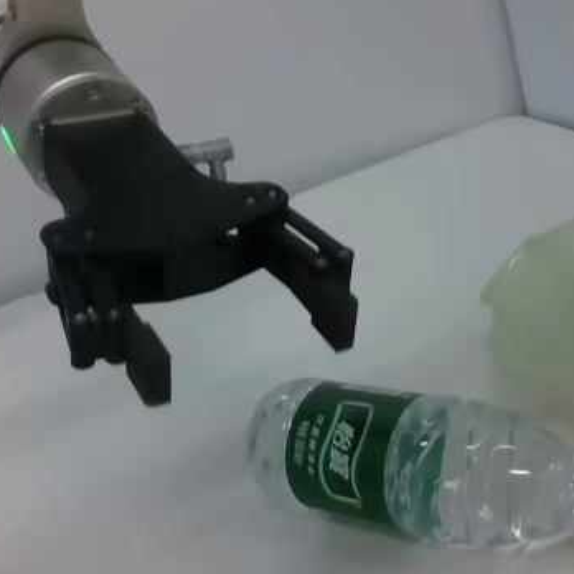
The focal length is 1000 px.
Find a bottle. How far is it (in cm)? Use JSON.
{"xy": [437, 467], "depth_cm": 40.0}
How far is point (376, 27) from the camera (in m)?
0.895
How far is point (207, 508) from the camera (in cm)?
50.0
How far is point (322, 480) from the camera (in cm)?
43.0
